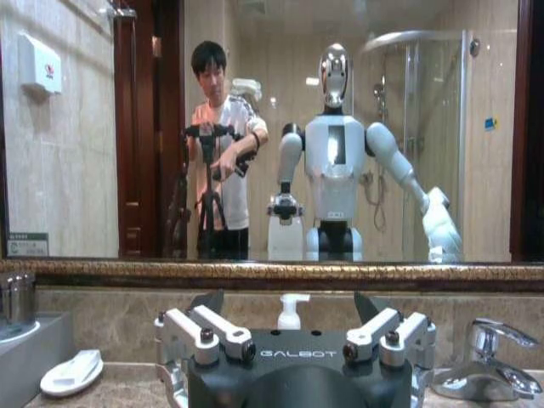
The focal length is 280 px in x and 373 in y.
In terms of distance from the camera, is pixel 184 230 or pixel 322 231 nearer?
pixel 322 231

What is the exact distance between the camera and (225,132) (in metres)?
1.474

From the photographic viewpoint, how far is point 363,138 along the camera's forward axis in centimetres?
120.1

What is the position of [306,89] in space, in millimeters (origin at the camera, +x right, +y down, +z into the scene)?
(314, -885, 2744)

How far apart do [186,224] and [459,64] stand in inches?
88.73

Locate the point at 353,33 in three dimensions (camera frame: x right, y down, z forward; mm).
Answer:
(787, -1314, 2750)

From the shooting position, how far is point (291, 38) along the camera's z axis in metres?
2.770

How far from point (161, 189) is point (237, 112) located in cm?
70.7

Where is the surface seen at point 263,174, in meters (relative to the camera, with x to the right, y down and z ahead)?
(-0.117, -0.240, 2.681)

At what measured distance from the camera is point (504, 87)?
177.1 cm

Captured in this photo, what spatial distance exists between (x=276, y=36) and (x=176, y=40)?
1226mm

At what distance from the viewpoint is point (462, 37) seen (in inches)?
82.44

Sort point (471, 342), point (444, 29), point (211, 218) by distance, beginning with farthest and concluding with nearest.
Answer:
1. point (444, 29)
2. point (211, 218)
3. point (471, 342)

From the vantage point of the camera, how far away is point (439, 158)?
2377 mm

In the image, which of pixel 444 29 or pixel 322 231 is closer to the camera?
pixel 322 231

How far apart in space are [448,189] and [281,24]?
183.3cm

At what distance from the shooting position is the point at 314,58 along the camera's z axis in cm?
263.5

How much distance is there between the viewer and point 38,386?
0.512 metres

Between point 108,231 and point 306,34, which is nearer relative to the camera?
point 108,231

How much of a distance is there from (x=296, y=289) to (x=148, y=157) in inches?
62.68

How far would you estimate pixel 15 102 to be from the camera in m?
0.753

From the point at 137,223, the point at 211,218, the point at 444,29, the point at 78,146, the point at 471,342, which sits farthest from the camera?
the point at 444,29

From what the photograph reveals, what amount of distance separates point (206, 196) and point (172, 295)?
924mm
